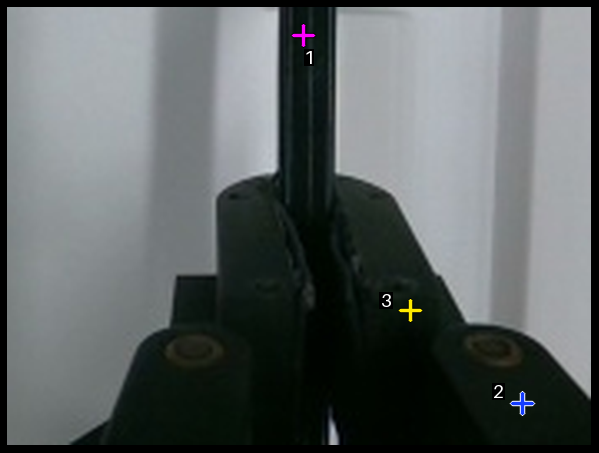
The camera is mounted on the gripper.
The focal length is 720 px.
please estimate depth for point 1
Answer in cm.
The camera is separated from point 1 by 8.5 cm.
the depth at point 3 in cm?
Point 3 lies at roughly 7.7 cm from the camera.
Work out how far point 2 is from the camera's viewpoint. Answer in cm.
The range from the camera to point 2 is 6.6 cm.
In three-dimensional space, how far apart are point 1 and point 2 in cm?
The actual distance between point 1 and point 2 is close to 4.7 cm.
